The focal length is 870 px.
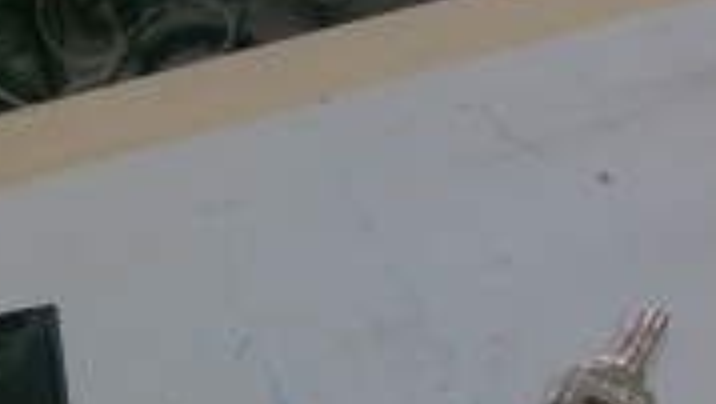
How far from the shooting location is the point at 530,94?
1.206ft

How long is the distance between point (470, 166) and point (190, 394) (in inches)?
5.48

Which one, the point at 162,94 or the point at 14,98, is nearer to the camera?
the point at 162,94

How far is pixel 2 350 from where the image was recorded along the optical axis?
8.0cm

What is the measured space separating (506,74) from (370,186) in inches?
3.58

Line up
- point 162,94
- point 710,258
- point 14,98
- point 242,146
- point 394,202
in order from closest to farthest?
point 710,258, point 394,202, point 242,146, point 162,94, point 14,98

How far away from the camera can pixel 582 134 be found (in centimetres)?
34.5

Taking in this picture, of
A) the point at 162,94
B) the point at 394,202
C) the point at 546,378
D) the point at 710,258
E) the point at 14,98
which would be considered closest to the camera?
the point at 546,378

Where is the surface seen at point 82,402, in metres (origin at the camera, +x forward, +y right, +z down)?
(0.264, -0.084, 0.062)

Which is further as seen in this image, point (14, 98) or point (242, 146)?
point (14, 98)

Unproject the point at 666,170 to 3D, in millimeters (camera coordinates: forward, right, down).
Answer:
(327, 117, -12)

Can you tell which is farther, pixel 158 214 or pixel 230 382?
pixel 158 214

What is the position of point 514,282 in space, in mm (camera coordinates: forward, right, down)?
(289, 53, 27)

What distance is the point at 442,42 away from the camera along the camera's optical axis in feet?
1.41

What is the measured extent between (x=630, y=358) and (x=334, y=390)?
0.302ft

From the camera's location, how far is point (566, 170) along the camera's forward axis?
331mm

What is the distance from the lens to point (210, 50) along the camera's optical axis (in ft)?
5.09

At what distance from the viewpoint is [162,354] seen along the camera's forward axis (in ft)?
0.90

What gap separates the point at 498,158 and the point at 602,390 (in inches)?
4.53

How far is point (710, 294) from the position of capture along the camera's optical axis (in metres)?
0.28

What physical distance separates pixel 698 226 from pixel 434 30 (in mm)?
184

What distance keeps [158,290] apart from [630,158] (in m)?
0.18

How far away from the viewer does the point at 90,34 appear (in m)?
1.62
